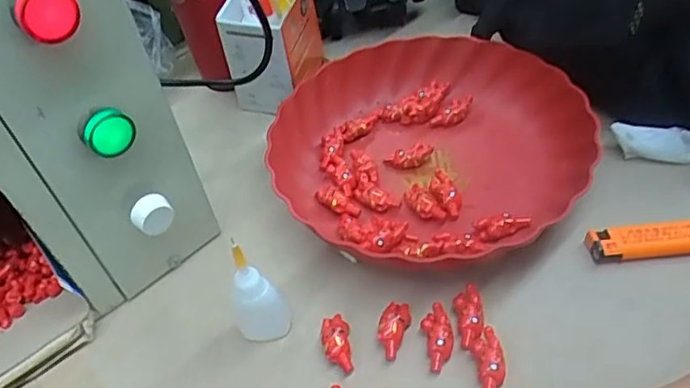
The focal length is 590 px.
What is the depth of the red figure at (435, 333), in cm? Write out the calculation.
Endpoints: (439, 302), (435, 373)
Real span ≈ 4.5 cm
Apparent span = √((439 - 435)² + (373 - 302)²) = 71 px
Depth = focal length × real span / apparent span = 590 × 4.5 / 71 = 37.4 cm
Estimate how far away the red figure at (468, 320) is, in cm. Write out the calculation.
Endpoints: (470, 283), (467, 349)
Real span ≈ 4.4 cm
Apparent span = √((470 - 467)² + (349 - 283)²) = 66 px
Depth = focal length × real span / apparent span = 590 × 4.4 / 66 = 39.3 cm
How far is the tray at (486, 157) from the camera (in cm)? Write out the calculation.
Endpoints: (264, 155), (600, 155)
Real span ≈ 26.8 cm
Apparent span = 600 - 264 = 336 px
Depth = focal length × real span / apparent span = 590 × 26.8 / 336 = 47.1 cm
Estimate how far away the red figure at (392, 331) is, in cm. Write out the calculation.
Endpoints: (408, 305), (385, 358)
Real span ≈ 3.8 cm
Apparent span = √((408 - 385)² + (358 - 305)²) = 58 px
Depth = focal length × real span / apparent span = 590 × 3.8 / 58 = 38.7 cm
